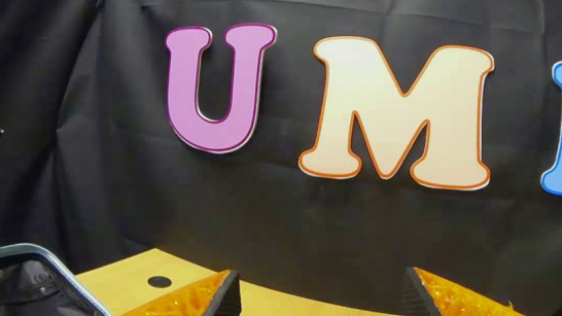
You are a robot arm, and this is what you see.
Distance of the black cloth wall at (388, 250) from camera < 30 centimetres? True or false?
false
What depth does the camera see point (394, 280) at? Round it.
64 centimetres from the camera.
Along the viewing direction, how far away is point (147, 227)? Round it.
85 centimetres.
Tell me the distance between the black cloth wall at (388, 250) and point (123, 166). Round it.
About 73 centimetres, straight-line.
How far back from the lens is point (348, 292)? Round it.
67 centimetres from the camera.
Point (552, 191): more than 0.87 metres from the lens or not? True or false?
false
